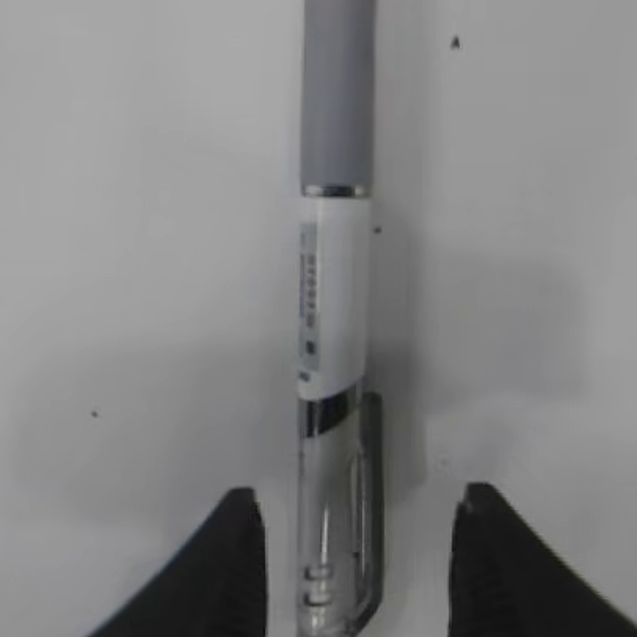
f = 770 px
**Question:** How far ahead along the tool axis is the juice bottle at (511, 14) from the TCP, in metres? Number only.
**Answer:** Not found.

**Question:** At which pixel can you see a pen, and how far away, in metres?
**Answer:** (331, 394), 0.128 m

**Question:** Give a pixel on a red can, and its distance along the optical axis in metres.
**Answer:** No red can in this image.

